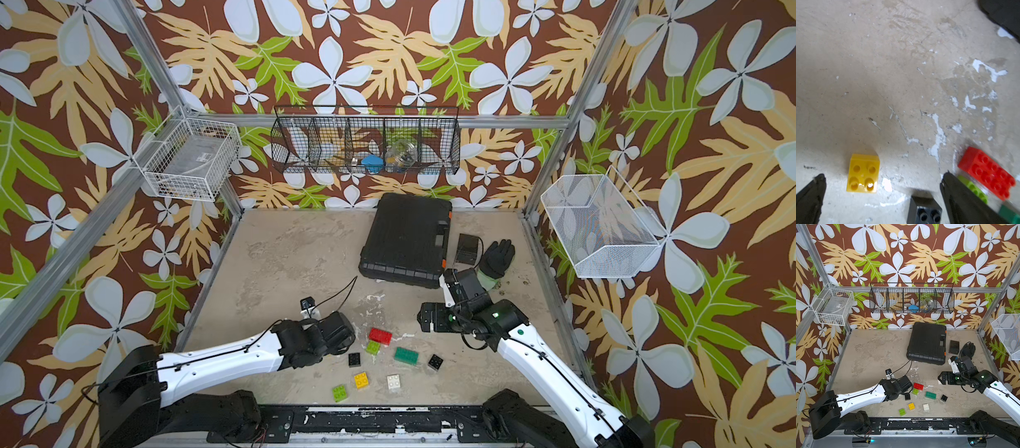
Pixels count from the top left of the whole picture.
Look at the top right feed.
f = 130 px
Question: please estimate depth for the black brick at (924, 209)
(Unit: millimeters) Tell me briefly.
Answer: The range from the camera to the black brick at (924, 209) is 147 mm.

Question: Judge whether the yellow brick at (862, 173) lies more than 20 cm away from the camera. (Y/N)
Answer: N.

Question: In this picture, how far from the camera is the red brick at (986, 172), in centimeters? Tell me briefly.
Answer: From the lens, the red brick at (986, 172) is about 17.7 cm away.

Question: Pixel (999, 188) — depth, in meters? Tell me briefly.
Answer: Pixel (999, 188) is at a depth of 0.178 m.

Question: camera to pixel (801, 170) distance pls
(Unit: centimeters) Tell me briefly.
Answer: Relative to the camera, pixel (801, 170) sits at a depth of 12.3 cm.

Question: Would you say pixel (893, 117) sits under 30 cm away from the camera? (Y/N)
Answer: Y.

